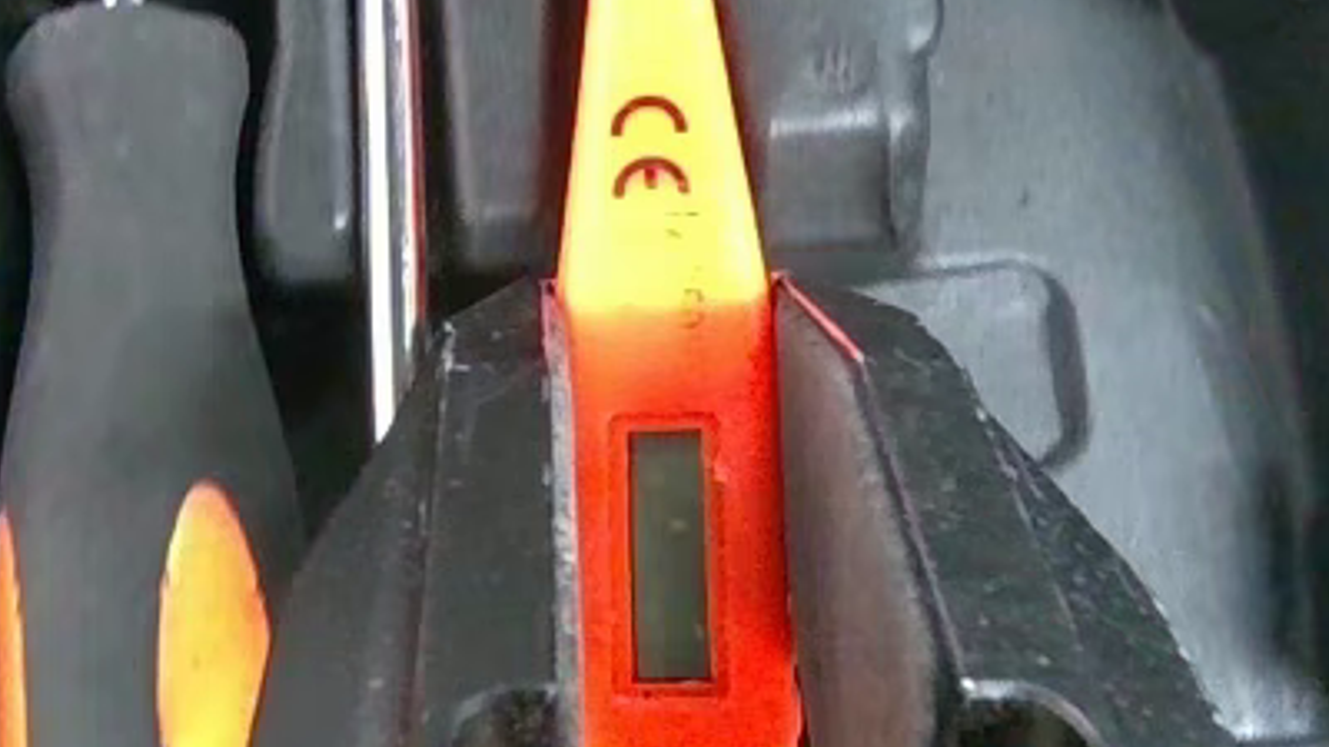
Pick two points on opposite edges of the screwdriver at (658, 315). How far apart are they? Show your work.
Actual span ~ 1.5 cm
Edge pixels: (559, 319), (768, 311)
Span in the image = sqrt((768 - 559)**2 + (319 - 311)**2) = 209 px
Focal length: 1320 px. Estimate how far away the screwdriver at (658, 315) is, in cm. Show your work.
Depth = focal length * actual span / span in the image = 1320 * 1.5 / 209 = 9.5 cm
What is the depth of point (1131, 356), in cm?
12.0
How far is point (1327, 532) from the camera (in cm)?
11.5
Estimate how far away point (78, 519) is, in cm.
9.5
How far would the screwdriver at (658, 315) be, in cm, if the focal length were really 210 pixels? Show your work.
Depth = focal length * actual span / span in the image = 210 * 1.5 / 209 = 1.5 cm
